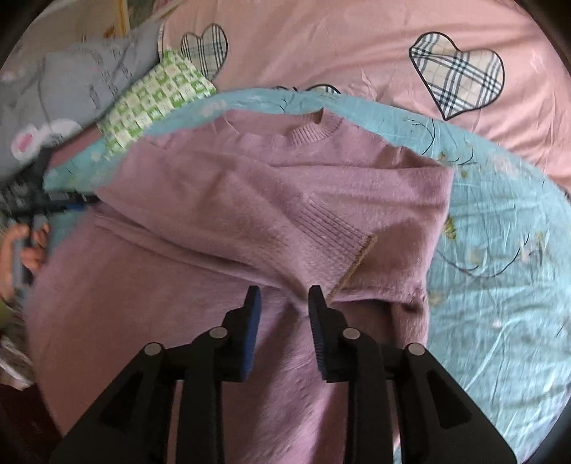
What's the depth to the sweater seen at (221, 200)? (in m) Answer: 0.202 metres
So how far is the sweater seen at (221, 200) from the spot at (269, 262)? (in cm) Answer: 8.7 centimetres
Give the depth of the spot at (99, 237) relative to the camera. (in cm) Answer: 21.7 centimetres
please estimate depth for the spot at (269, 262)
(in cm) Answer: 15.2 centimetres
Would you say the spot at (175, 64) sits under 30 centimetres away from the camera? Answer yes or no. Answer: no
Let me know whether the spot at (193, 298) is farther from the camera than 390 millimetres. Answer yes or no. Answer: no
